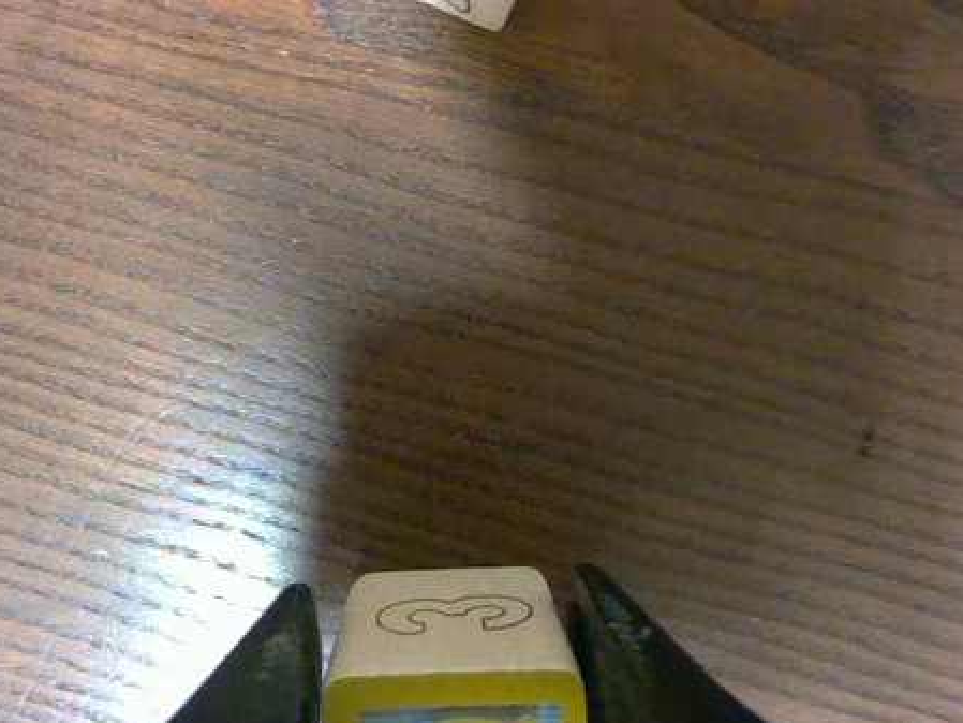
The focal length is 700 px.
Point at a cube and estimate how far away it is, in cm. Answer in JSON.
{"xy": [455, 694], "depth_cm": 7.5}
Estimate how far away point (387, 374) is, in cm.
10.4
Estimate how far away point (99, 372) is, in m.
0.10
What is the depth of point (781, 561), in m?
0.10
